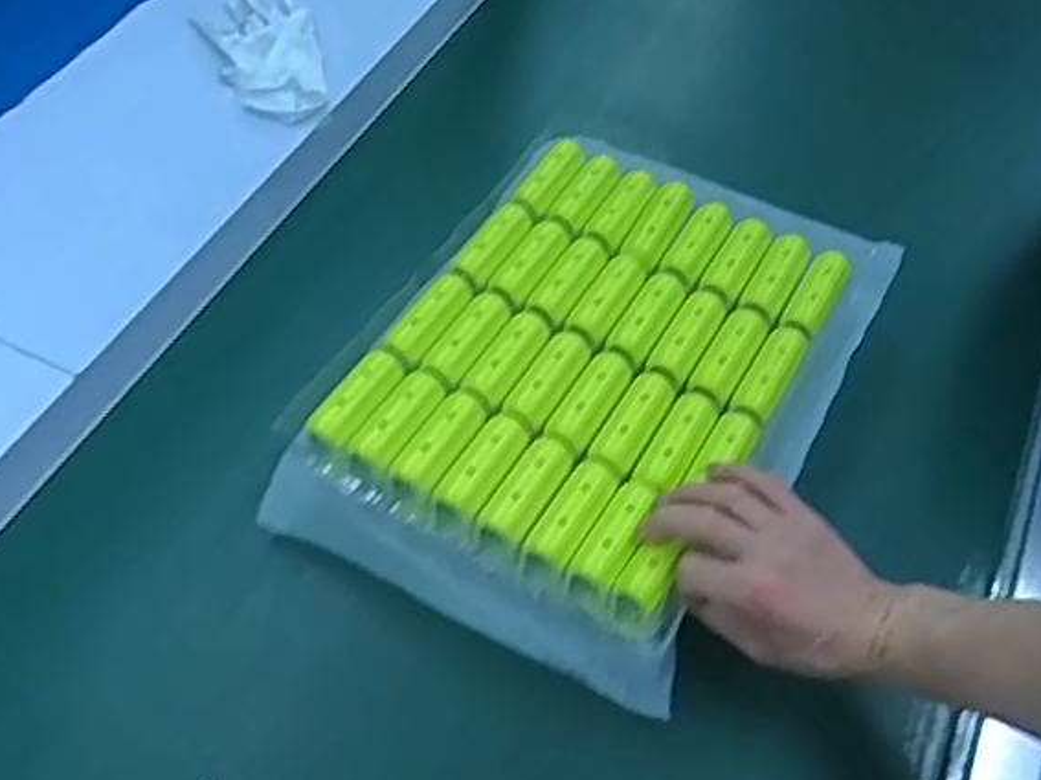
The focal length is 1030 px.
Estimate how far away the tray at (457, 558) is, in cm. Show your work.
Edges: (689, 172), (461, 624)
Actual size ≈ 34.8 cm
Size in the image = √((689 - 461)² + (624 - 172)²) = 506 px
Distance = focal length × actual size / size in the image = 1030 × 34.8 / 506 = 70.8 cm
